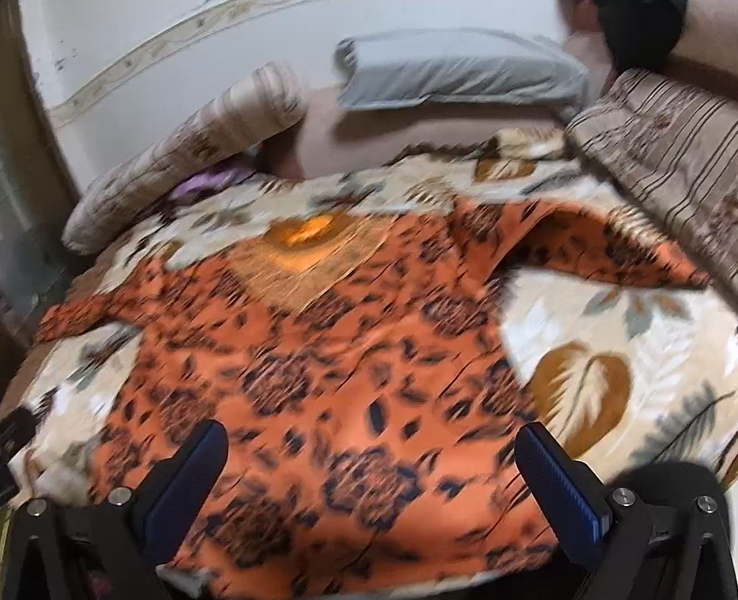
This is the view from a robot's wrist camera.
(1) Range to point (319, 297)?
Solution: 42.6 cm.
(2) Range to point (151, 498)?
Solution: 6.3 cm.
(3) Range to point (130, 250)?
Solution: 68.5 cm.
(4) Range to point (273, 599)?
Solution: 19.2 cm.
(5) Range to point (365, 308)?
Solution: 39.4 cm.
